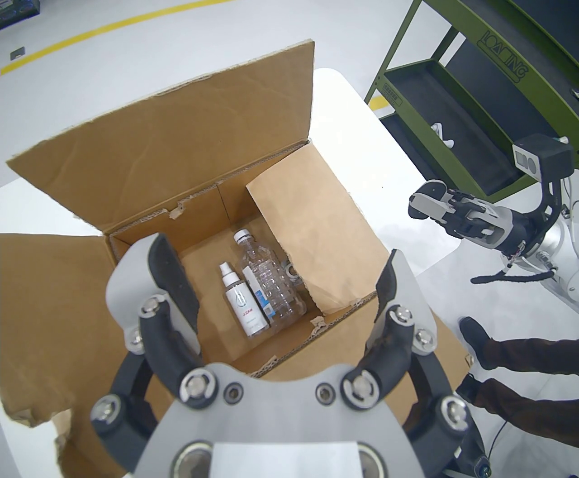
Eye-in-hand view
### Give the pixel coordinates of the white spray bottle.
(x=240, y=302)

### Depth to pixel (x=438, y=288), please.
Around 43.9 inches.

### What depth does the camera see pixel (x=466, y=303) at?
Around 43.3 inches.

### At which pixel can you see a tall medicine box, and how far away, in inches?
I don't see a tall medicine box.

